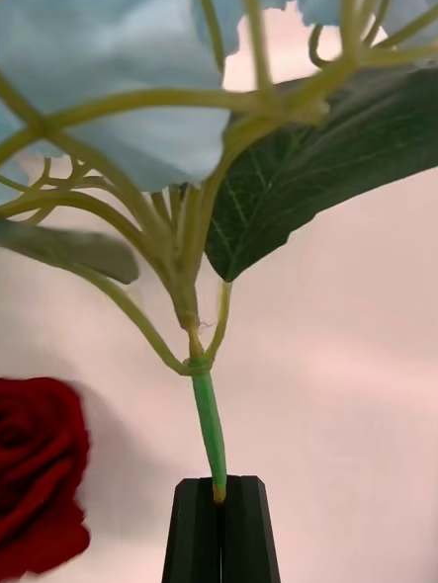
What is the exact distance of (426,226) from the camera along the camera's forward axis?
0.551 feet

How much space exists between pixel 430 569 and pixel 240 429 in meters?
0.12

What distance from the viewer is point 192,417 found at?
7.41 inches

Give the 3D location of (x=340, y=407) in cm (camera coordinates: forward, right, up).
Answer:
(18.2, 5.7, -5.5)

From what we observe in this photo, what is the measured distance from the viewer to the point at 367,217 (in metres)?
0.17

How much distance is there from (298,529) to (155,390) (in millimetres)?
100

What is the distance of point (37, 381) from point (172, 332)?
0.07 m

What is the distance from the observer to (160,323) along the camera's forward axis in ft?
0.60

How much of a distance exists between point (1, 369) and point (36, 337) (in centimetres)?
2.6

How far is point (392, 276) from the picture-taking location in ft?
0.56

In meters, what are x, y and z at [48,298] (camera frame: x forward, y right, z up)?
(0.187, -0.083, -0.004)

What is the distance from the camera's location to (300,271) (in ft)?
0.57

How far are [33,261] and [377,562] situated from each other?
22.5 cm

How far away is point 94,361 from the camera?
0.19m

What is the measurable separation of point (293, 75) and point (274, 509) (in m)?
0.20

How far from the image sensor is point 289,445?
0.19 m

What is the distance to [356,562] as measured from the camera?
0.19 metres

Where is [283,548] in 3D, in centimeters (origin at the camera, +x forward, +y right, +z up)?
(19.5, 3.3, -13.1)
